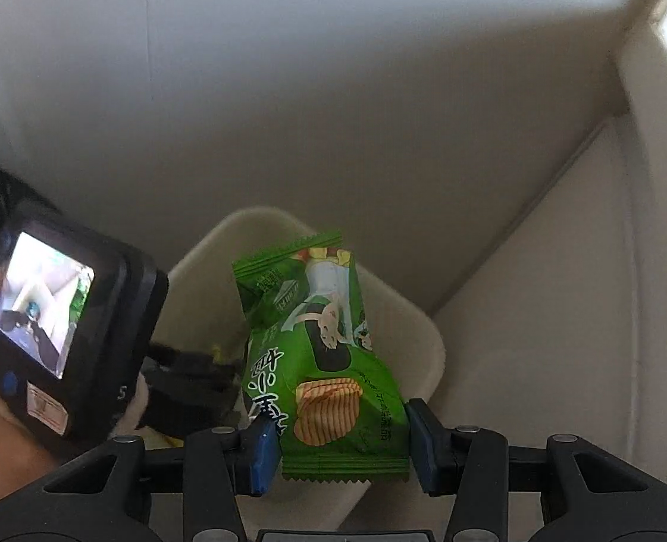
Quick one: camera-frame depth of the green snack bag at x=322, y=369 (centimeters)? About 12.5 cm
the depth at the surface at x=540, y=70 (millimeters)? About 248 mm
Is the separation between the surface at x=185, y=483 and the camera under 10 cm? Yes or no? Yes
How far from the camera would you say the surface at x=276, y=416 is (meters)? About 0.116 m
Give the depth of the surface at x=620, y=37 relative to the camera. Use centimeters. About 19.7 cm
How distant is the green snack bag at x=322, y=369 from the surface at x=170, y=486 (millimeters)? About 57 mm
